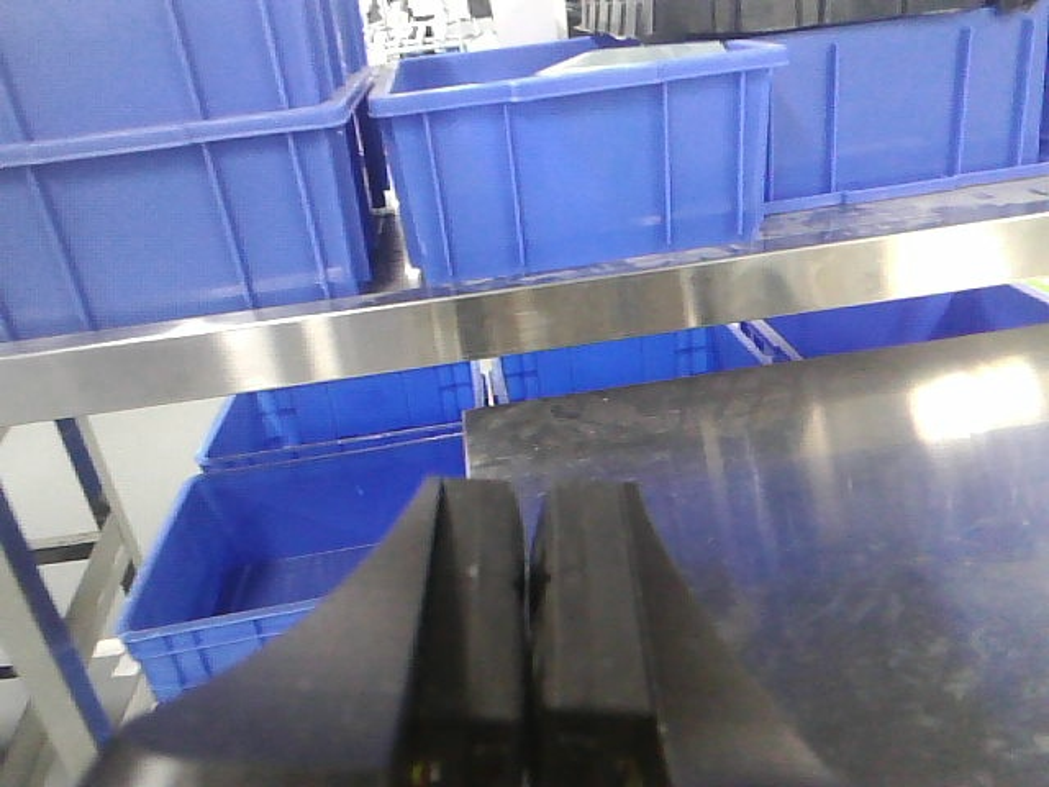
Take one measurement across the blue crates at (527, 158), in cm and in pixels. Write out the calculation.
Real size: about 31.7 cm
Opposite edges: (393, 175), (766, 129)
Size in the image = sqrt((766 - 393)^2 + (175 - 129)^2) = 376 px
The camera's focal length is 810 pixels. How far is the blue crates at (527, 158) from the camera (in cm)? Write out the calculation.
Depth = focal length * real size / size in the image = 810 * 31.7 / 376 = 68.3 cm
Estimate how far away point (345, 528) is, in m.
1.19
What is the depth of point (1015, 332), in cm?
69.7
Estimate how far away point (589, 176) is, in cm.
69.0
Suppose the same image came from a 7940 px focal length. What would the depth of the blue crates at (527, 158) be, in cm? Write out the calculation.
Depth = focal length * real size / size in the image = 7940 * 31.7 / 376 = 669.4 cm
